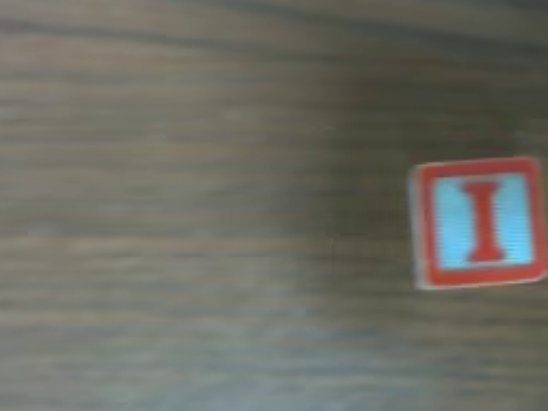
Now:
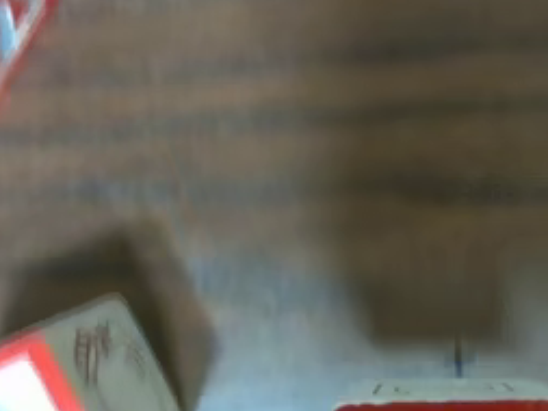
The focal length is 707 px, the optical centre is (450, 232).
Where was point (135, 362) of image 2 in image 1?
out of view
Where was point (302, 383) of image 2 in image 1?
out of view
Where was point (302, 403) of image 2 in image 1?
out of view
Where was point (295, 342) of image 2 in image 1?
out of view
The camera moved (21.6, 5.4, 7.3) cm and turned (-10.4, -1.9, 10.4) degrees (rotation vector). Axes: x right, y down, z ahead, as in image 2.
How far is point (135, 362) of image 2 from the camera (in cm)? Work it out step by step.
In image 1: out of view, so can't triangulate
Depth by eye ≈ 13.0 cm
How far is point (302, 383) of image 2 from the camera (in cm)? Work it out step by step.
In image 1: out of view, so can't triangulate
Depth by eye ≈ 13.9 cm
